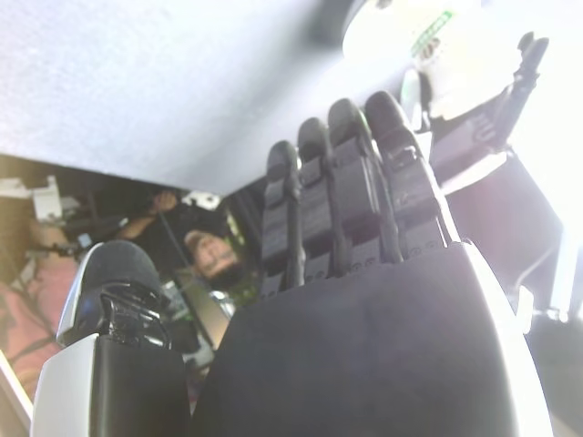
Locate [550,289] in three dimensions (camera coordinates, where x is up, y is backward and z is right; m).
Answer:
(-0.105, -0.549, 0.441)

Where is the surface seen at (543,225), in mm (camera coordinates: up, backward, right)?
(15, -605, 470)

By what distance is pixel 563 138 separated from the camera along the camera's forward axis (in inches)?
20.78

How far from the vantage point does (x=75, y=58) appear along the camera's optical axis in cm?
23.3

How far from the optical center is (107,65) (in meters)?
0.255

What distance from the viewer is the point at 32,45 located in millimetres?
206

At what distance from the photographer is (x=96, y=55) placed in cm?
24.0

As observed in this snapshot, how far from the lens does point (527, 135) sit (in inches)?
22.58

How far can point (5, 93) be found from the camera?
8.99 inches

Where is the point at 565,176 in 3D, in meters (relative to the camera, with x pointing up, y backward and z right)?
(0.105, -0.550, 0.471)

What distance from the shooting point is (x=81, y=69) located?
245 millimetres

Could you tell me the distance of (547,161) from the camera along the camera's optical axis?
22.19 inches
